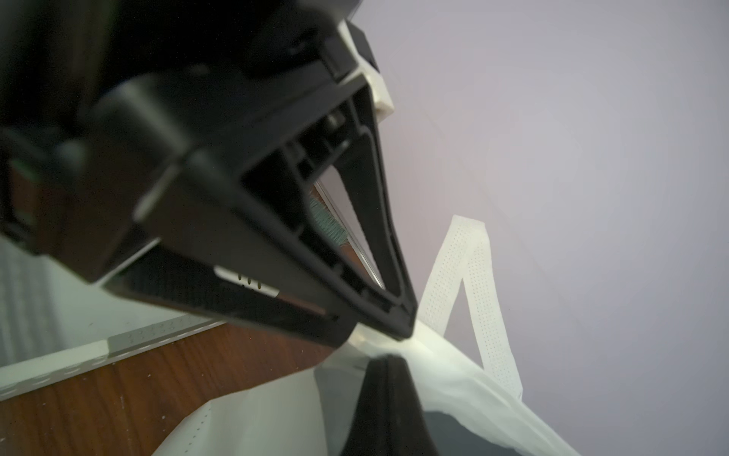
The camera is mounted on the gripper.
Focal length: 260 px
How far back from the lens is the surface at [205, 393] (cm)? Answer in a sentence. In camera coordinates, the surface at [205, 393] has a depth of 28.3 cm.
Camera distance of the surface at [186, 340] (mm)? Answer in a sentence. The camera sees the surface at [186, 340] at a depth of 298 mm.
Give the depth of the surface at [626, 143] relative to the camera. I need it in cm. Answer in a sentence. The surface at [626, 143] sits 36.7 cm from the camera.
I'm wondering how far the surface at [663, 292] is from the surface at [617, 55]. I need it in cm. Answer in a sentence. The real-world distance between the surface at [617, 55] and the surface at [663, 292] is approximately 32.7 cm.
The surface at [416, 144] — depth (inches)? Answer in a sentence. In camera coordinates, the surface at [416, 144] has a depth of 20.7 in.
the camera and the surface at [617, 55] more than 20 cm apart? yep
